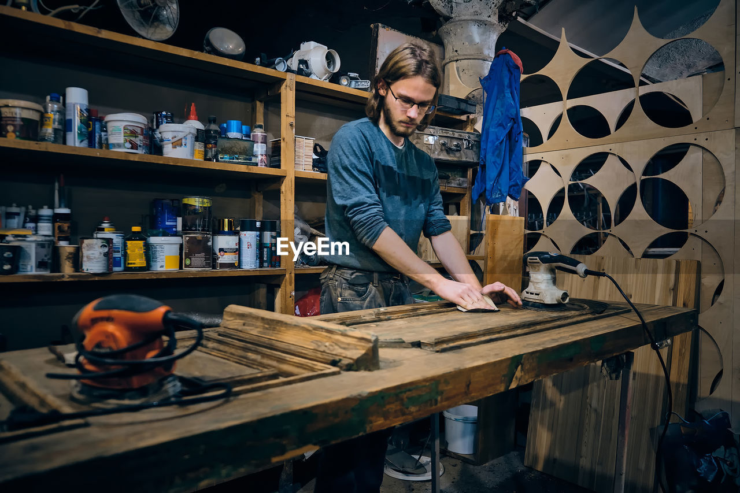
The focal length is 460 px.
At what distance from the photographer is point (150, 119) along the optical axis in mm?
2307

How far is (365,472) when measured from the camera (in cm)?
125

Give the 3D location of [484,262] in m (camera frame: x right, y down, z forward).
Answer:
(0.75, 0.10, 3.02)

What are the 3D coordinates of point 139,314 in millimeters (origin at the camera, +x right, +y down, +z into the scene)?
(-314, 92, 627)

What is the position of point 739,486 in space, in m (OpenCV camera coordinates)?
(1.54, 1.00, 1.92)

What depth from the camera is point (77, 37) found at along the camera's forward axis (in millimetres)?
1848

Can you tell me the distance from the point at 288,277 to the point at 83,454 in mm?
1909

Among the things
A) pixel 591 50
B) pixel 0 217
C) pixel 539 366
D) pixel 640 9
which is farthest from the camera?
pixel 591 50

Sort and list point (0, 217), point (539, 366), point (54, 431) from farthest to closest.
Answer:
point (0, 217) → point (539, 366) → point (54, 431)

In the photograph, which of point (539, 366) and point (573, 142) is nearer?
point (539, 366)

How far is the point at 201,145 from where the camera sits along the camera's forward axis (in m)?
2.17

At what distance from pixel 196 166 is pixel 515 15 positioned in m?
2.73

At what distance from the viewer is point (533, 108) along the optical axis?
2.97 meters

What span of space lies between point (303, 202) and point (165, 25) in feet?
3.95

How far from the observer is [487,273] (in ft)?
9.45

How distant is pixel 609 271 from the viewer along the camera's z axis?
2.46 m

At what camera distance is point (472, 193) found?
3092 millimetres

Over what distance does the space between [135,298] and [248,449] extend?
0.89 ft

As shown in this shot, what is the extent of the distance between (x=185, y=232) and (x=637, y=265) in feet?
7.35

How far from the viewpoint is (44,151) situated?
5.69 ft

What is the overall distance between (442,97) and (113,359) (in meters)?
2.63

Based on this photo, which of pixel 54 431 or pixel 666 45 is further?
pixel 666 45
